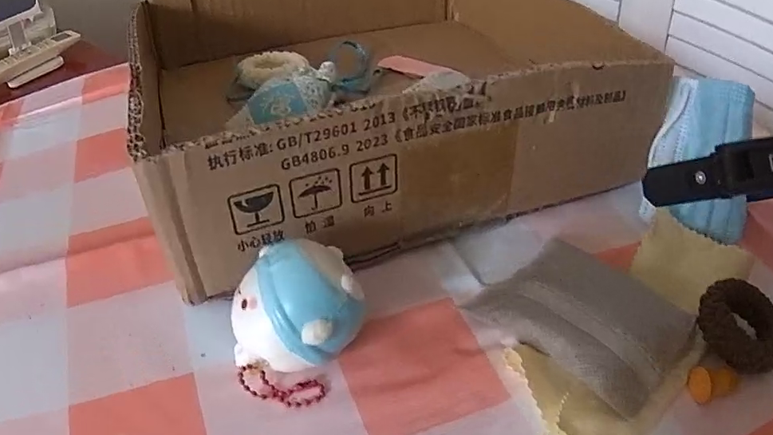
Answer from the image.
Q1. Could you tell me the width of the blue-white plush toy located at column 300, row 302?
1: 4.7 cm 2: 3.1 cm 3: 7.2 cm 4: 10.8 cm
A1. 1

Q2. Between the blue-white plush toy located at column 300, row 302 and the cardboard box, which is further from where the shot was taken?
1: the cardboard box 2: the blue-white plush toy
A2. 1

